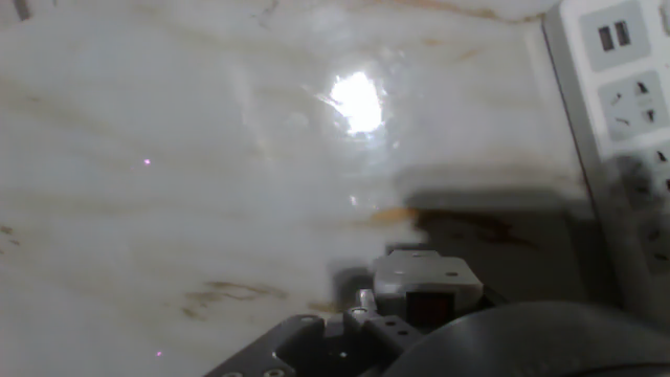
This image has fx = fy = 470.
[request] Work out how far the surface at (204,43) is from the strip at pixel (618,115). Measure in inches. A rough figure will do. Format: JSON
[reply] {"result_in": 10}
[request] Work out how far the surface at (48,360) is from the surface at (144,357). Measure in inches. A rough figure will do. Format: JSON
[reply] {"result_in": 3}
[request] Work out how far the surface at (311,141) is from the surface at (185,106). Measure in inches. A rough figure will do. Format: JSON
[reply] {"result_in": 3}
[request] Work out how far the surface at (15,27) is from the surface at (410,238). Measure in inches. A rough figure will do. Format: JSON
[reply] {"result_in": 12}
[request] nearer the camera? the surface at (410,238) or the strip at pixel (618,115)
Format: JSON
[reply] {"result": "strip at pixel (618,115)"}
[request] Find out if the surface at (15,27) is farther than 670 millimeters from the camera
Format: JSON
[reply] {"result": false}
